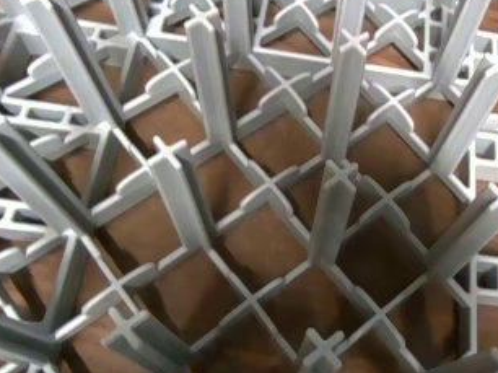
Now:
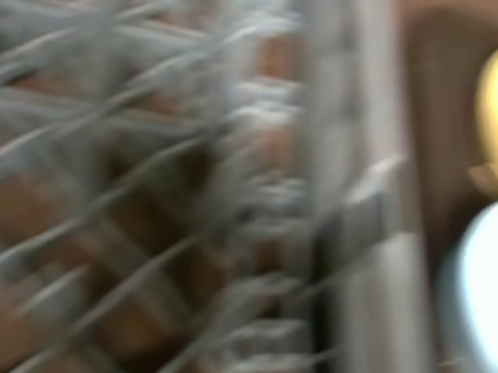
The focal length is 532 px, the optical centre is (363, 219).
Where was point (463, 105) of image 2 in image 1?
out of view
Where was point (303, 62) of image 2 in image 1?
out of view
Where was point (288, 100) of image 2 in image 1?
out of view
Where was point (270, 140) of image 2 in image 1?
hidden
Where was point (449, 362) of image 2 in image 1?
out of view
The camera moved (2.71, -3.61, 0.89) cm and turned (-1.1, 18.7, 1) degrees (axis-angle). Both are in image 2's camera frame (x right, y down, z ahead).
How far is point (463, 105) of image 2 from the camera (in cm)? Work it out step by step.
Same point in image 1: out of view, so can't triangulate
Estimated depth ≈ 38.1 cm
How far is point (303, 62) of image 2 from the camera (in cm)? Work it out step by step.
Same point in image 1: out of view, so can't triangulate
Estimated depth ≈ 29.0 cm
